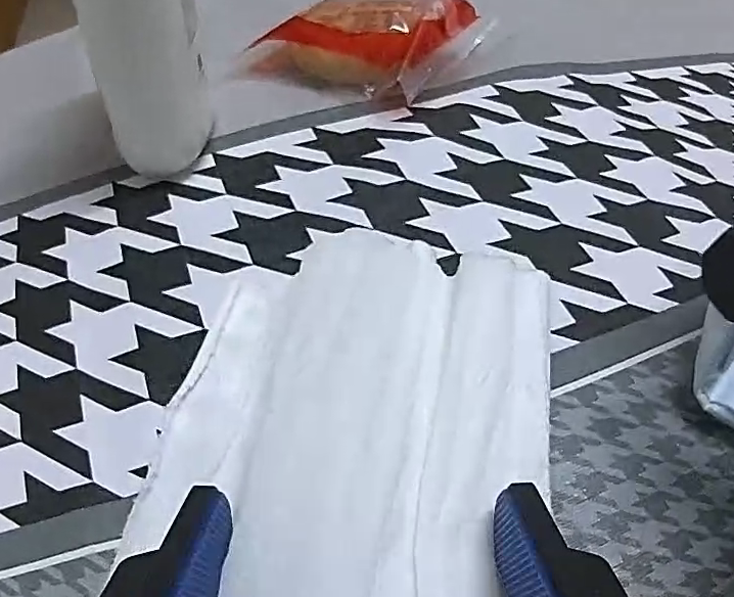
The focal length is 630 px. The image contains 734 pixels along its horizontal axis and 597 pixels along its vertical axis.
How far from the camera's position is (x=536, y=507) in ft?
0.33

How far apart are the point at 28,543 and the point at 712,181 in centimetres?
23.3

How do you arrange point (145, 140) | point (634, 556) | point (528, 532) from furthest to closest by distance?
point (145, 140), point (634, 556), point (528, 532)

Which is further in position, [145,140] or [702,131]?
[702,131]

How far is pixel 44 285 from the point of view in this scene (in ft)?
0.56

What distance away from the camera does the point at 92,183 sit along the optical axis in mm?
199

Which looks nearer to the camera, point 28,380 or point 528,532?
point 528,532

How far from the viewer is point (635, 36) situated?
10.66 inches

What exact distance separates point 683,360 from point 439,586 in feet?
0.29

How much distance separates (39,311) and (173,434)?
64 millimetres

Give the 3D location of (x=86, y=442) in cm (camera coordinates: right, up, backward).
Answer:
(-6.6, -3.3, -13.6)

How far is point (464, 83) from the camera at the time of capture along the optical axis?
0.23 m

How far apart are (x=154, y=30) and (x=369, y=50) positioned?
0.273ft

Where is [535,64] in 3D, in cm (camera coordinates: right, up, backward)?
(7.0, 9.8, -24.3)

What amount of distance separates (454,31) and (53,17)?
2547 millimetres

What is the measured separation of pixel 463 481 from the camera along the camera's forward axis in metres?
0.12

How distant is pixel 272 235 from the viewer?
179 mm

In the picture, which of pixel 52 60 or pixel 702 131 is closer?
pixel 702 131

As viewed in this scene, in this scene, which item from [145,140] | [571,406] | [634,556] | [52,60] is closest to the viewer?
[634,556]

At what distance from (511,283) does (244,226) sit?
79mm

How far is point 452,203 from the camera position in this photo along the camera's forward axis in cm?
18.7

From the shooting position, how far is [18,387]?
0.478 feet

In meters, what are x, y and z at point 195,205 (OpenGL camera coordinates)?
(-0.053, 0.029, -0.189)
